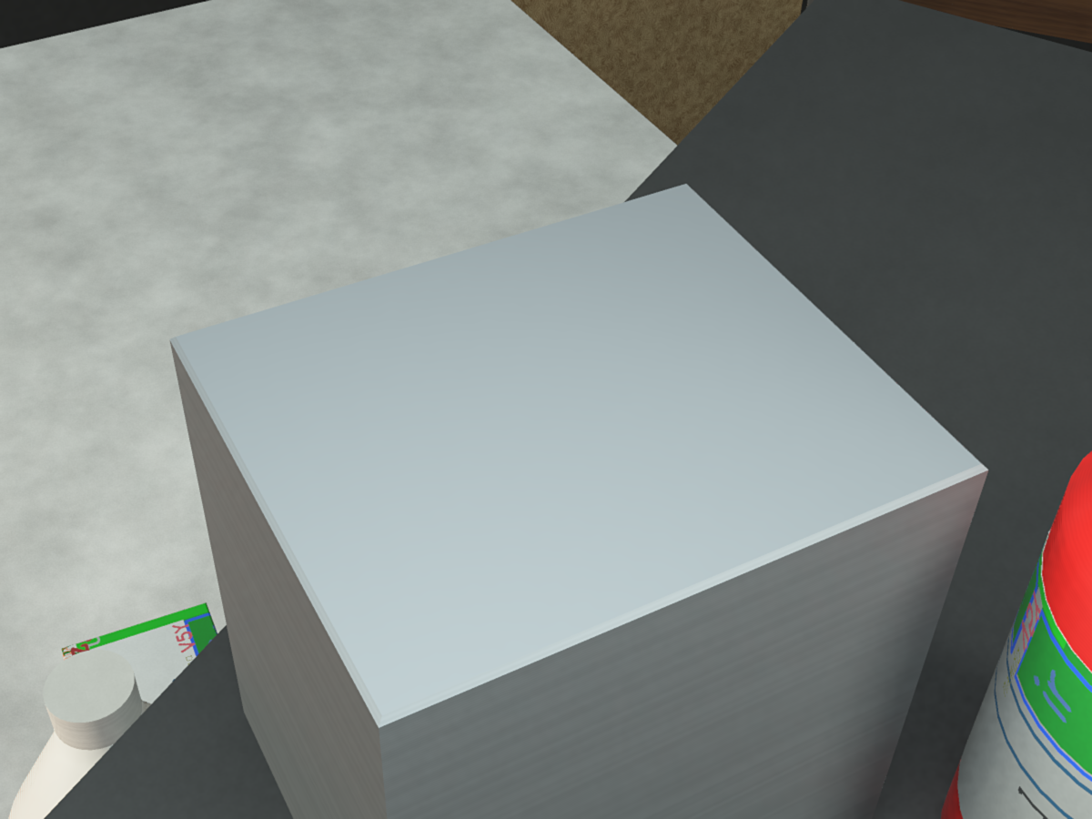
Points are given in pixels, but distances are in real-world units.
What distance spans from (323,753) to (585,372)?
64mm

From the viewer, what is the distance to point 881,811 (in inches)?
10.18

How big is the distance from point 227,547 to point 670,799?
7.6 cm

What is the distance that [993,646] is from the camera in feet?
0.939

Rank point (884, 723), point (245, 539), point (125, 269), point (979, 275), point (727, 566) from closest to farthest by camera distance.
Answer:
point (727, 566) → point (245, 539) → point (884, 723) → point (979, 275) → point (125, 269)

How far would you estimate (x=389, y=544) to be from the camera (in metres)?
0.179

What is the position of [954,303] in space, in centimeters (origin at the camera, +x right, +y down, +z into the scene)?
(10.3, -2.7, 36.6)

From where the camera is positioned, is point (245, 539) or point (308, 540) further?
point (245, 539)

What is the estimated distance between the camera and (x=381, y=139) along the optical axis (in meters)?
1.304

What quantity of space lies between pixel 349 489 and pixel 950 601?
0.156 m

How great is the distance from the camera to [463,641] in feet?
0.552

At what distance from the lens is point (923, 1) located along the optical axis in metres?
2.873

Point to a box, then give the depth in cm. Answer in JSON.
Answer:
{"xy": [572, 531], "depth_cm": 18.1}

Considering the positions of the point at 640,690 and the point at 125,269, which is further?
the point at 125,269

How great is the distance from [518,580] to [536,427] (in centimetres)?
2.7

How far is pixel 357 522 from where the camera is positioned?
181 millimetres

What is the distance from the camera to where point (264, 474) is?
0.614 feet

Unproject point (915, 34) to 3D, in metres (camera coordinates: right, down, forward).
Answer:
(0.119, -0.121, 0.468)
